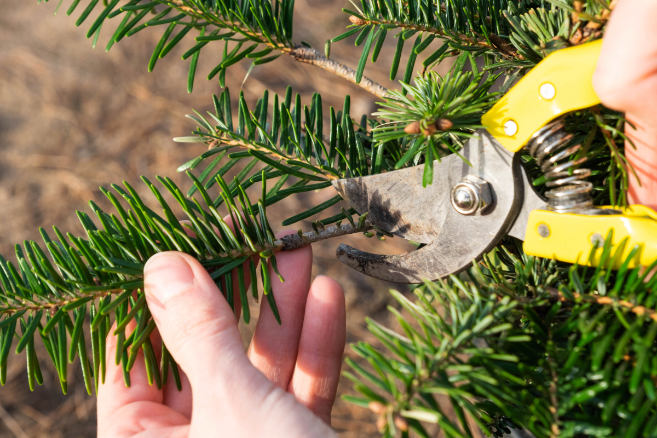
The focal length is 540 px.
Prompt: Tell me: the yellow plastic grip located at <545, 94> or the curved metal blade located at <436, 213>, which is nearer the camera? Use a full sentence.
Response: When the yellow plastic grip located at <545, 94> and the curved metal blade located at <436, 213> are compared by distance to the camera, the closer is the yellow plastic grip.

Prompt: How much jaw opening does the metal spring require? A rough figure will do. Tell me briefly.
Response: The metal spring is approximately 13 millimeters in width.

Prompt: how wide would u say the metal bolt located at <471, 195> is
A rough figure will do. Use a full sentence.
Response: The width across the metal bolt located at <471, 195> works out to 13 millimeters.

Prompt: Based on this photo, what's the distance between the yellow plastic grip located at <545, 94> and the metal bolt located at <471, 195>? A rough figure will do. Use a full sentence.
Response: A straight line from the yellow plastic grip located at <545, 94> to the metal bolt located at <471, 195> would be 35 millimeters long.

